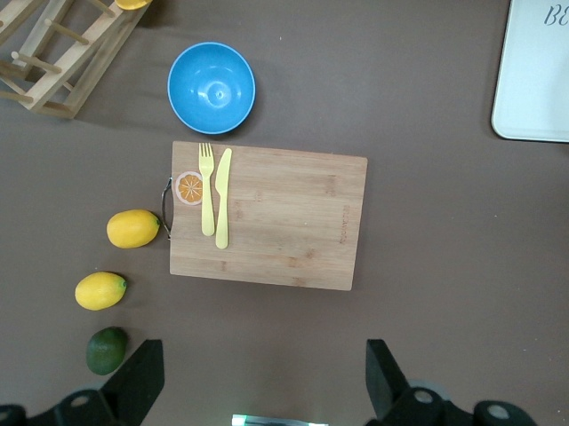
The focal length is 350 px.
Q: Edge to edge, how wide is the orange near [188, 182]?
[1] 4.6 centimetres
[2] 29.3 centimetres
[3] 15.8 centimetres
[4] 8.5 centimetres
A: [1]
